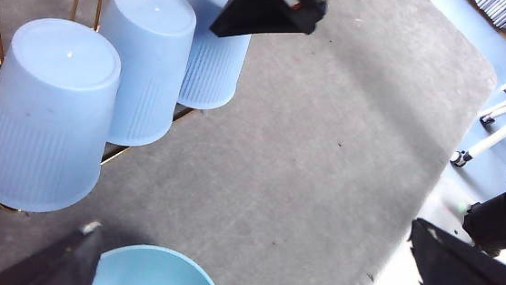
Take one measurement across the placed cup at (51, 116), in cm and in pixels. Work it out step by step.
Actual size ≈ 12.7 cm
Edges: (19, 209), (83, 25)
Size in the image = sqrt((83 - 19)^2 + (209 - 25)^2) = 195 px
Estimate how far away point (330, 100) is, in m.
0.556
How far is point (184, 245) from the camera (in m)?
0.361
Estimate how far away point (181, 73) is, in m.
0.311
